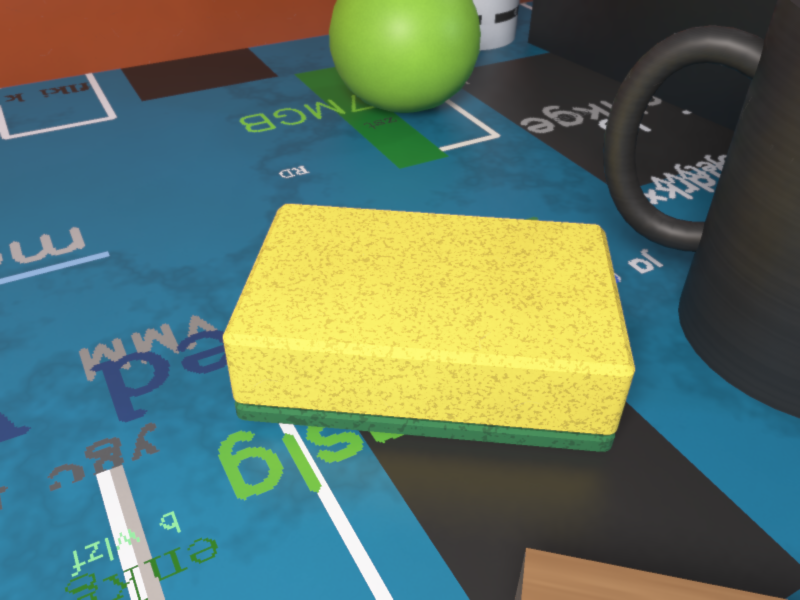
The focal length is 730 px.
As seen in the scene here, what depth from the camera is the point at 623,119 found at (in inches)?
8.76

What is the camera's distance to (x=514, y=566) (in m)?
0.172

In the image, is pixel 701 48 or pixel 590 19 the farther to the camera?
pixel 590 19

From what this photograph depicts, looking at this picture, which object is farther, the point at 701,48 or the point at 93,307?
the point at 93,307

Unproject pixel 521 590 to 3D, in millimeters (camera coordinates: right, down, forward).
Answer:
(23, 54, 136)

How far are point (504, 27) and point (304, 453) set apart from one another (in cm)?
32.7

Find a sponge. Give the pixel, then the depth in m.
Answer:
(432,328), 0.190 m

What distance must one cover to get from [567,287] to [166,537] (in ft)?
0.405

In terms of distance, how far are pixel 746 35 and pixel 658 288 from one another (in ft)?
0.296

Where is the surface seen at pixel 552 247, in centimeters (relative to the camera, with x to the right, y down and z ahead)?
(4.6, -1.6, 22.0)

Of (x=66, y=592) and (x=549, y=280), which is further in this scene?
(x=549, y=280)

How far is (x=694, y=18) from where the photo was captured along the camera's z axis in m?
0.353

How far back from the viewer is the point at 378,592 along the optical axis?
0.166m

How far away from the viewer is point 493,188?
0.310m

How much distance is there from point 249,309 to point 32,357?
0.080 meters

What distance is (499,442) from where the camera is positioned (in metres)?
0.200

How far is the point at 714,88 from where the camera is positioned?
14.07 inches

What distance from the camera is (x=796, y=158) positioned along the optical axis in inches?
7.09
